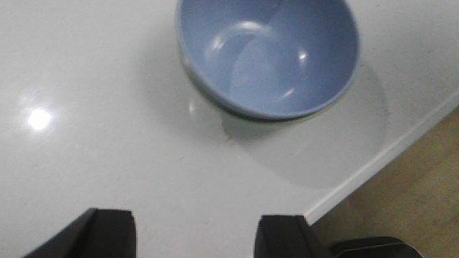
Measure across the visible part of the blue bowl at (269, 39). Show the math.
True span ≈ 13.2 cm
Edges: (179, 45), (358, 45)
Span in pixels = 358 - 179 = 179 px
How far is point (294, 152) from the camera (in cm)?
33.0
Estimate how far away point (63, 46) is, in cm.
37.0
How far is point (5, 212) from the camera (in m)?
0.326
